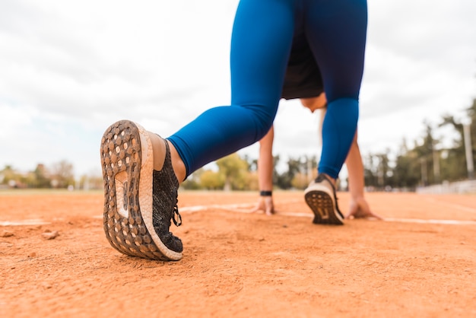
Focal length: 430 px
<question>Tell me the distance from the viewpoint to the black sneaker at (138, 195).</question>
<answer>Maybe 71.5 cm.</answer>
